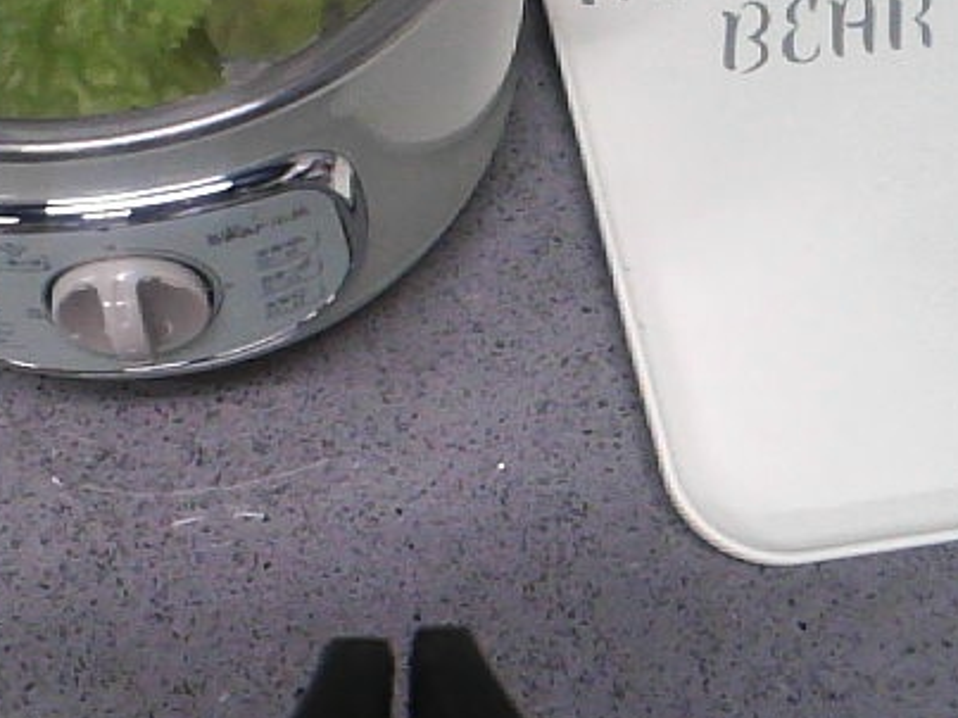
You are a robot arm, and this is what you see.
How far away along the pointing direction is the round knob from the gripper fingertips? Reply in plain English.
The round knob lies ahead of the gripper tips, along the gripper axis, by 16.9cm.
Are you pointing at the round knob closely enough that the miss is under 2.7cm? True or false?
False
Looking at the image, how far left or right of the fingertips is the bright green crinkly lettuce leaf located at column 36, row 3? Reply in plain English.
Compared with the fingertips, the bright green crinkly lettuce leaf located at column 36, row 3 sits off to the side by 10.0cm left.
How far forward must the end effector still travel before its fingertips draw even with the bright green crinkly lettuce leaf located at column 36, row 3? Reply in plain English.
The forward offset of the bright green crinkly lettuce leaf located at column 36, row 3 from the gripper's fingertips along the approach axis is 26.7cm.
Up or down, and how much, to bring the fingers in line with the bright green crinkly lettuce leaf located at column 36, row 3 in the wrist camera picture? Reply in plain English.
Seen from the wrist camera, the bright green crinkly lettuce leaf located at column 36, row 3 sits off the gripper axis vertically, at 5.8cm up.
